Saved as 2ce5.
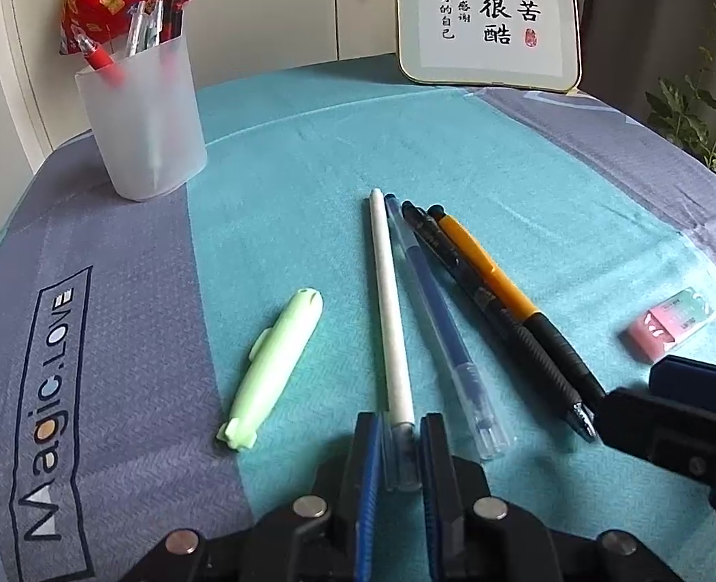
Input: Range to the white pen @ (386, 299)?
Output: Roughly 16 cm from the viewpoint.
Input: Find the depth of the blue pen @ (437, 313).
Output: It's roughly 15 cm from the lens.
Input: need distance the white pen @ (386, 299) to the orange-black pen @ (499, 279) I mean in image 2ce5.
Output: Roughly 5 cm in a straight line.
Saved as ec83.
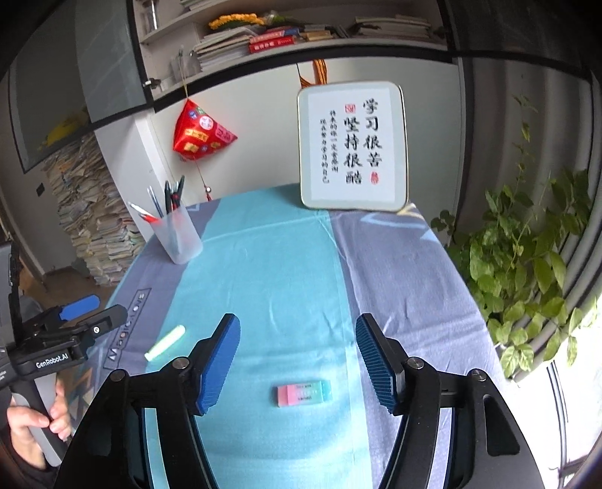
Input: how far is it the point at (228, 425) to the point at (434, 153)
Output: 86 cm
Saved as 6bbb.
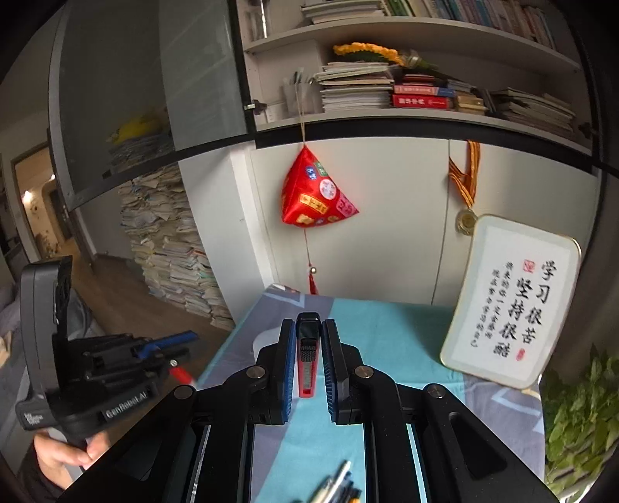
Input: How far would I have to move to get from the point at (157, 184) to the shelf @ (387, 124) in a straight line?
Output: approx 92 cm
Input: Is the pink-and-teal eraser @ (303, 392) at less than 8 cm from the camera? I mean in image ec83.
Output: no
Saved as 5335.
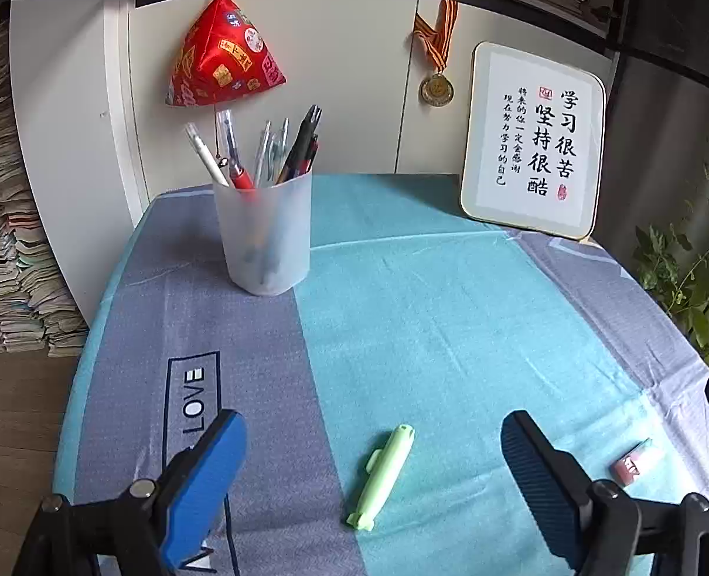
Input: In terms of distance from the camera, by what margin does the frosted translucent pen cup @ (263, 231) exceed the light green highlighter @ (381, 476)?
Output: Just about 8 cm.
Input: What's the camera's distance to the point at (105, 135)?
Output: Depth: 48 cm.
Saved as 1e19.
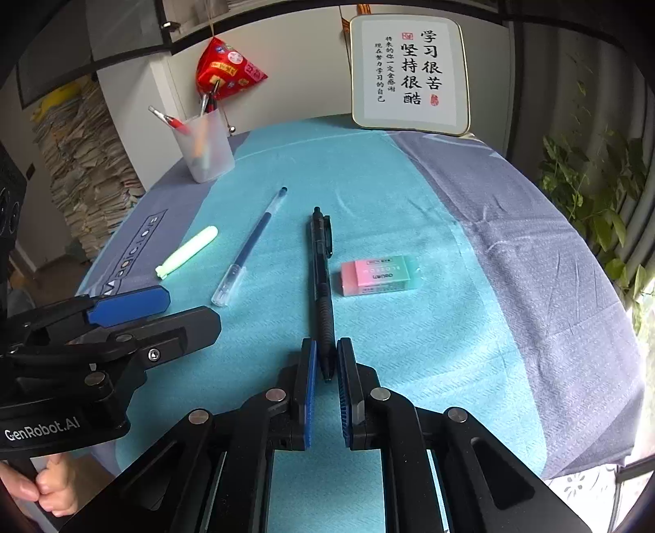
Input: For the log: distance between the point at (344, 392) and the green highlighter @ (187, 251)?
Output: roughly 18 cm
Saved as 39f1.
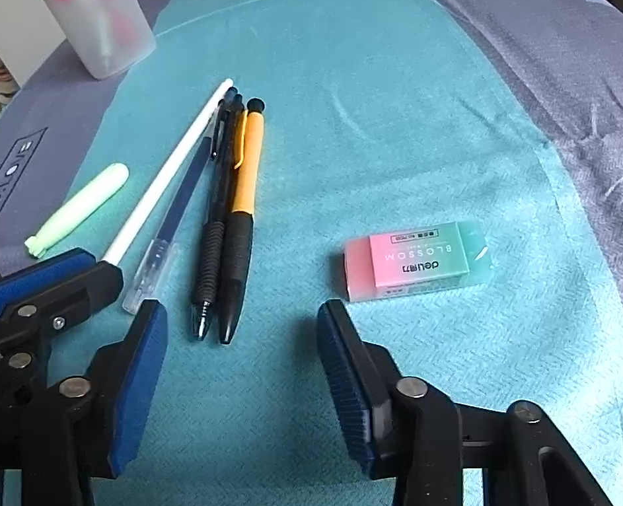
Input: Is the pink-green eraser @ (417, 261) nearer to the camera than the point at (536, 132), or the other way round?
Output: The pink-green eraser @ (417, 261) is nearer the lens.
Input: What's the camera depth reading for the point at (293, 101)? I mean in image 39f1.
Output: Somewhere near 21 cm.
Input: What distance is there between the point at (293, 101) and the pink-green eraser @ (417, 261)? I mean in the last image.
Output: Around 12 cm.
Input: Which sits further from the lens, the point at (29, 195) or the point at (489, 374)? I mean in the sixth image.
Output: The farther one is the point at (29, 195).
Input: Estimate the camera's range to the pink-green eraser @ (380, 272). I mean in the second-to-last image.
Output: 15 cm.
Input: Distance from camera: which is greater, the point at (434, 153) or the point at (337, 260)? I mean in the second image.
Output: It's the point at (434, 153).
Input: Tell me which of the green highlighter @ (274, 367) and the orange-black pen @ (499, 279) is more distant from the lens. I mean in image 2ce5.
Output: It's the orange-black pen.
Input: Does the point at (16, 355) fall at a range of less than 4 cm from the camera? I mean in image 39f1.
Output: no
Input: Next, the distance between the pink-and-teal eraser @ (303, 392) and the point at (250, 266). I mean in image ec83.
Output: Just about 20 cm.
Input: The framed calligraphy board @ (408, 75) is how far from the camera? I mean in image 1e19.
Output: 28 cm, roughly.
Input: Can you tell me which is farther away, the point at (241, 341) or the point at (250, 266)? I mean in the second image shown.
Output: Farther: the point at (250, 266)
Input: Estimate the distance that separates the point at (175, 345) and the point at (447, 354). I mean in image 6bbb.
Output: The distance is about 36 cm.
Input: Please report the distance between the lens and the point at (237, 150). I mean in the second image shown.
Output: It's roughly 67 cm from the lens.
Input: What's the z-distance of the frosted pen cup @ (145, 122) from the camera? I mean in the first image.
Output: Roughly 21 cm.
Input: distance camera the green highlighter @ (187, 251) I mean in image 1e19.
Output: 19 cm, roughly.
